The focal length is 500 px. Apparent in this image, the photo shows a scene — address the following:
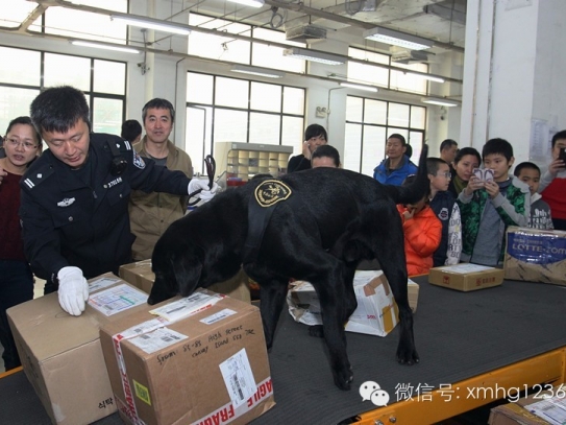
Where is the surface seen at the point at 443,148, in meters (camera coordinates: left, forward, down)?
(-1.77, 5.51, -0.70)

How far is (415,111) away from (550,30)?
41.1ft

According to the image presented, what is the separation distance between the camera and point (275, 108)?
14.0 m

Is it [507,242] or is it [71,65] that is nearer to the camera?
[507,242]

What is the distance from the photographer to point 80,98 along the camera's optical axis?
5.53 feet

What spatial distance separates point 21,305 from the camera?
64.0 inches

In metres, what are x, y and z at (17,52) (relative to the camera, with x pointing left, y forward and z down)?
(5.45, 10.28, -3.27)

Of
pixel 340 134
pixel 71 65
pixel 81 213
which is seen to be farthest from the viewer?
pixel 340 134

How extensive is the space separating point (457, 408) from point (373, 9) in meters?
8.88

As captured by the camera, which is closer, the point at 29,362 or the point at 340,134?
the point at 29,362

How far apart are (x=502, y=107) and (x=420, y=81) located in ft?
41.3

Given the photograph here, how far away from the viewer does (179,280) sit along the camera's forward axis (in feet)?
5.00

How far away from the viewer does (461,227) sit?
324cm

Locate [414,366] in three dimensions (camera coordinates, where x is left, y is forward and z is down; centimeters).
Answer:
(-45, 171, 53)

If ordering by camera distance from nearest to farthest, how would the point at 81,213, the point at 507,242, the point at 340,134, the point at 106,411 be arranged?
the point at 106,411 < the point at 81,213 < the point at 507,242 < the point at 340,134

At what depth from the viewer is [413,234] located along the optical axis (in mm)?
2891

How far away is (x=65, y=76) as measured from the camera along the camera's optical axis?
35.5ft

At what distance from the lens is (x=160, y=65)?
450 inches

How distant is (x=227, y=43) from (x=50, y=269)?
1201 cm

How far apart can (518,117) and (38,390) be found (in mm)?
4576

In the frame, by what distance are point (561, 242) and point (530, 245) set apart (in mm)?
164

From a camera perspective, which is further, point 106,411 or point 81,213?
point 81,213

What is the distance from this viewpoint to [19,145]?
2162 mm
